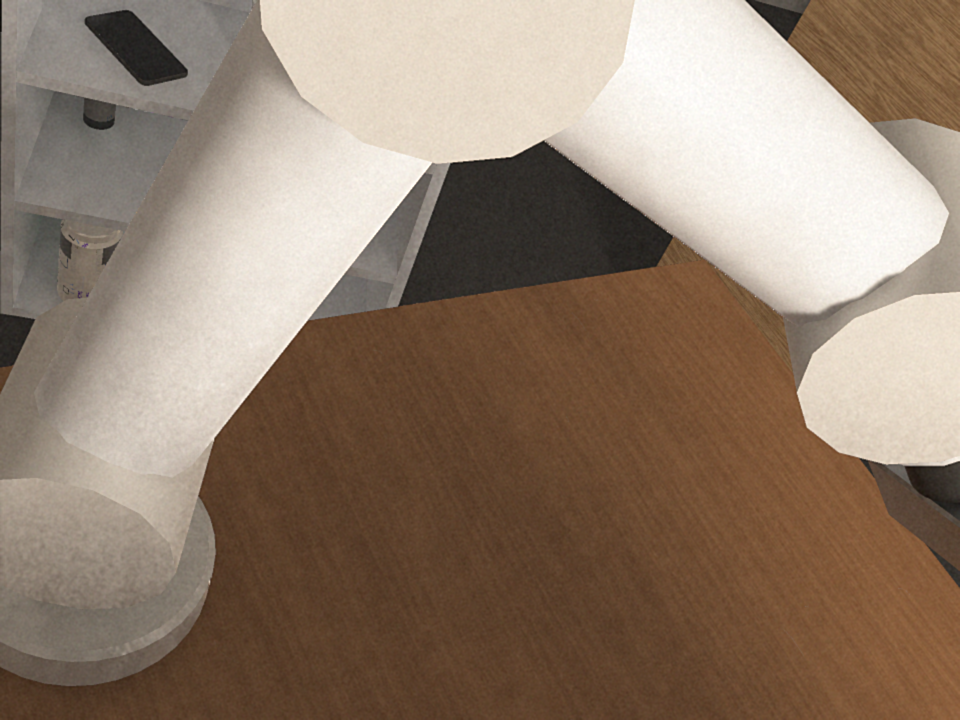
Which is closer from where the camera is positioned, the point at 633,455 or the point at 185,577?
the point at 185,577

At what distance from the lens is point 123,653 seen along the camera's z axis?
1.877ft

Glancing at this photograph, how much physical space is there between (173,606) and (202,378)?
19.7cm

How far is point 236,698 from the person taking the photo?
60.8cm

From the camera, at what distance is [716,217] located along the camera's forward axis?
39.9cm

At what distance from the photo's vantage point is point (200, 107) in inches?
15.35

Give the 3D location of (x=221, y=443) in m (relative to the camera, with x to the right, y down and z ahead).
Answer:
(-0.163, 0.053, 0.714)

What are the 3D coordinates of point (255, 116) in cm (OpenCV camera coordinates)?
(-7.3, -7.9, 36.5)

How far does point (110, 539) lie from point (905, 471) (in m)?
0.386

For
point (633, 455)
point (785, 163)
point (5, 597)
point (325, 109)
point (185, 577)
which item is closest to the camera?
point (325, 109)

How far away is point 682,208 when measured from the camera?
0.396 metres

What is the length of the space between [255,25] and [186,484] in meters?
0.240

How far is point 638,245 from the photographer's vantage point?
2.213 m

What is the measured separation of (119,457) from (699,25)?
298mm

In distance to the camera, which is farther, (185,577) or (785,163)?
(185,577)

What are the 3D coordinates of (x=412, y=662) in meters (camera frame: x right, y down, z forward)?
(-0.039, 0.175, 0.654)

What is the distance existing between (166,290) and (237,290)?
2.9cm

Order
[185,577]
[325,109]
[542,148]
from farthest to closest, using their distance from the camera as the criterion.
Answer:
[542,148] > [185,577] > [325,109]

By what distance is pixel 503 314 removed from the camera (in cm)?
87.3

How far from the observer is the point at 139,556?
1.672 ft

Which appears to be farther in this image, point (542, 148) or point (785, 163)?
point (542, 148)

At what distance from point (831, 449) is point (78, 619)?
0.576 metres

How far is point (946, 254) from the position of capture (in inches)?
17.10
